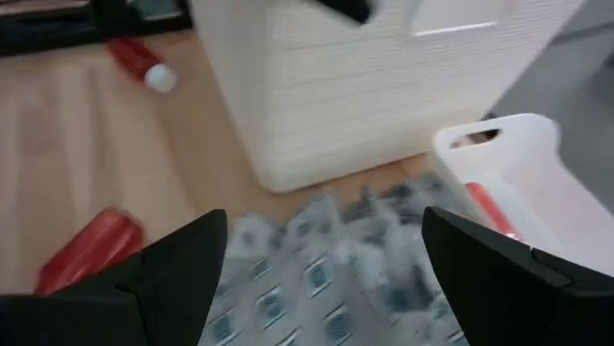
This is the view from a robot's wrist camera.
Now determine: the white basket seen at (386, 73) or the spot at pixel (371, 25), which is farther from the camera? white basket seen at (386, 73)
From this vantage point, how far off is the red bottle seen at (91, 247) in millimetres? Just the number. 243
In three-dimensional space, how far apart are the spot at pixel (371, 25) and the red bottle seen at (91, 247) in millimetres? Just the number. 251
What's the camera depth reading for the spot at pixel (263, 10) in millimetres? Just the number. 163
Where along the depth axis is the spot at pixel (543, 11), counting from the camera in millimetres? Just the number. 247
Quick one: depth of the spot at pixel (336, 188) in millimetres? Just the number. 333
